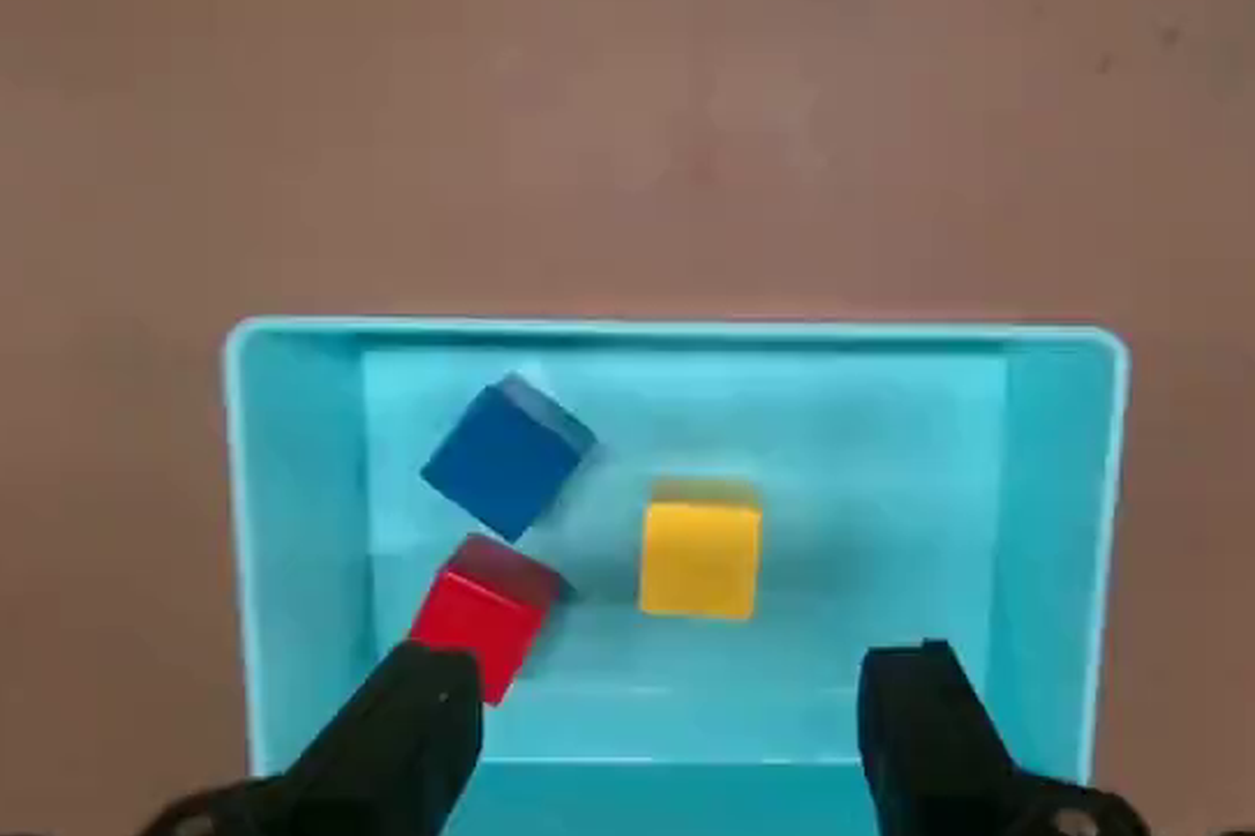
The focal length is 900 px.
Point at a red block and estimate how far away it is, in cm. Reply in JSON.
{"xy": [491, 594], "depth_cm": 37.5}
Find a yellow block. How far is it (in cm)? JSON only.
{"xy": [703, 525], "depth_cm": 37.6}
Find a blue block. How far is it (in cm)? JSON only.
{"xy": [518, 444], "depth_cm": 36.6}
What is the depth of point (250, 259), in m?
0.40
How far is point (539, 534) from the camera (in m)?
0.42
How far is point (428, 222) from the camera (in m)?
0.40
